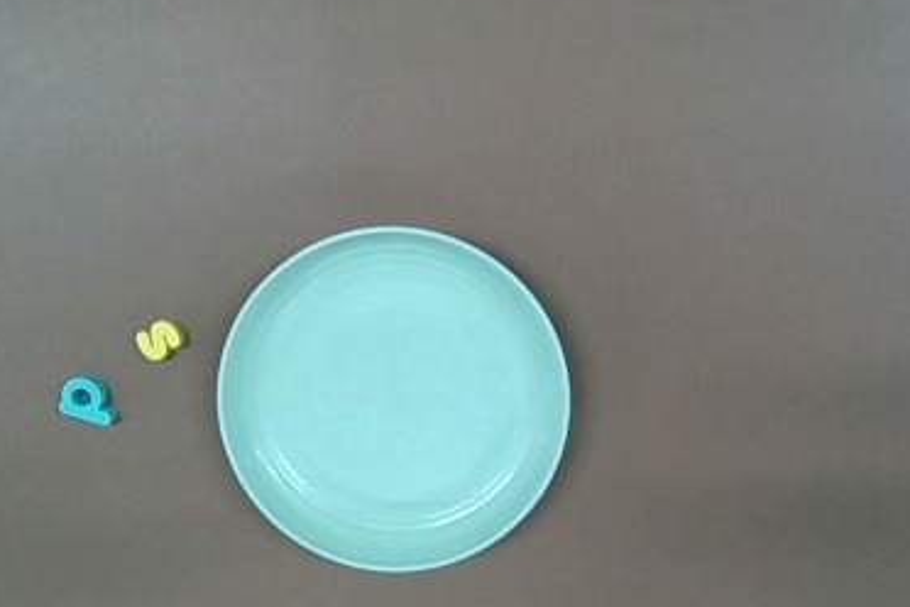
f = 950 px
- breadth of the green plate: 20.0 cm
- the green plate camera depth: 55.4 cm
